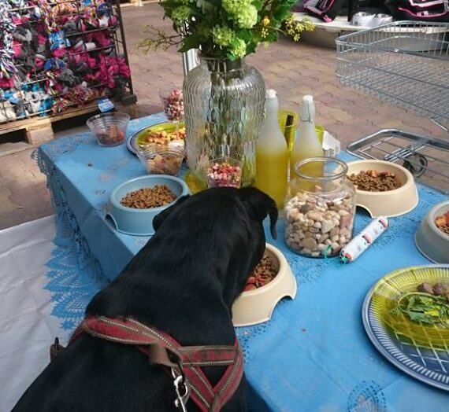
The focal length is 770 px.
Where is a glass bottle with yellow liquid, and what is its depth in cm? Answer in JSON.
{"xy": [272, 153], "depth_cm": 174.4}
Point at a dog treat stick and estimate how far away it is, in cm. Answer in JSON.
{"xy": [364, 240], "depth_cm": 162.8}
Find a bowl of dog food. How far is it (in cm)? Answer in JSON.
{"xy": [265, 288], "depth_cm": 147.0}
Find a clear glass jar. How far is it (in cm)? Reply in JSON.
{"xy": [319, 207], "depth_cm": 160.3}
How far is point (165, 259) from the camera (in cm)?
137.8
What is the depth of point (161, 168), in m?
1.978
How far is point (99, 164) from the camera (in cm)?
211.5
